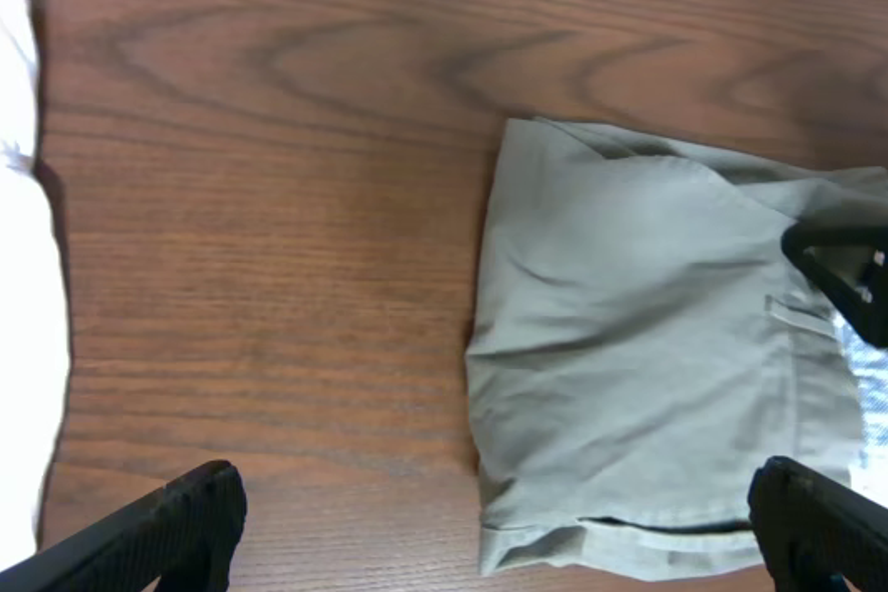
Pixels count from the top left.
> Please estimate the fingertips' distance from the shorts near <662, 348>.
23.4 centimeters
